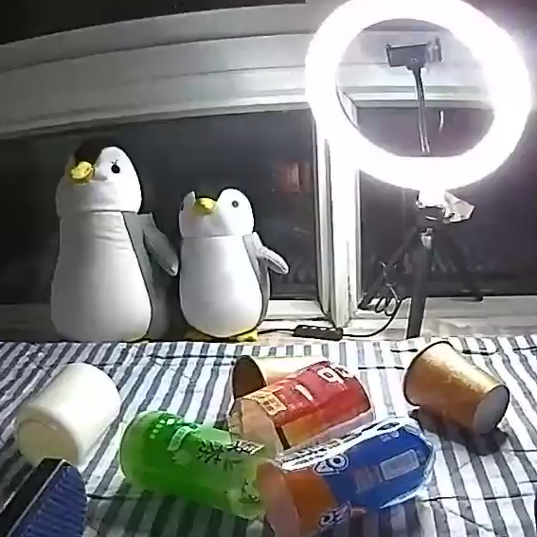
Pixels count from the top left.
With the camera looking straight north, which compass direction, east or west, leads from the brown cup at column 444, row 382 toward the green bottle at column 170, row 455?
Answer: West
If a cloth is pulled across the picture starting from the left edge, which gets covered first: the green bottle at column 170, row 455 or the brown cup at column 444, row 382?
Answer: The green bottle
